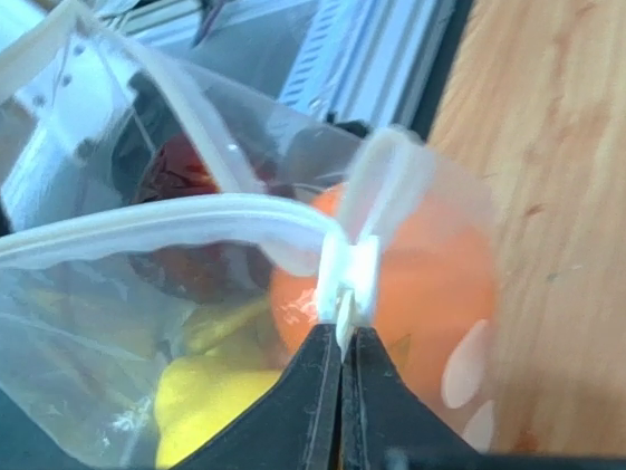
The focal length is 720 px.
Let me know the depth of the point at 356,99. 53.9 cm, roughly.
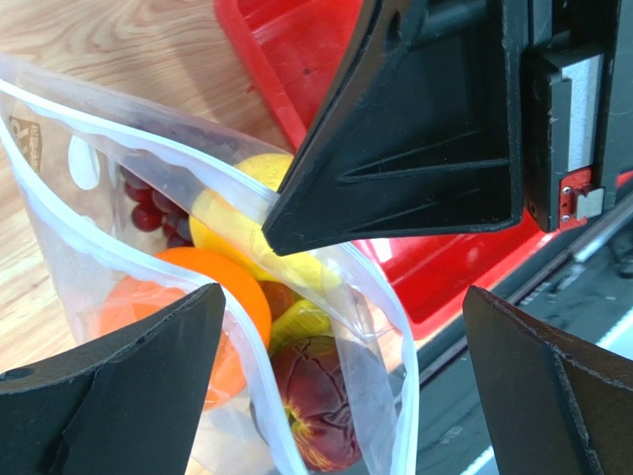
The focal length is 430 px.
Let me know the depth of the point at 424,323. 33.7 cm, roughly.
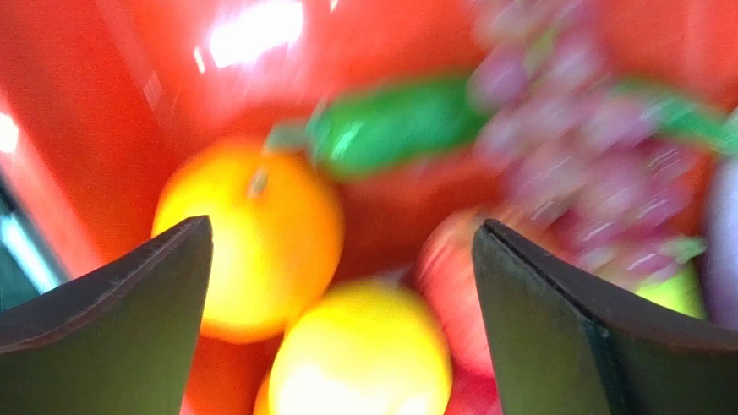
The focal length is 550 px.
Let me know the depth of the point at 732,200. 19.9 cm, roughly.
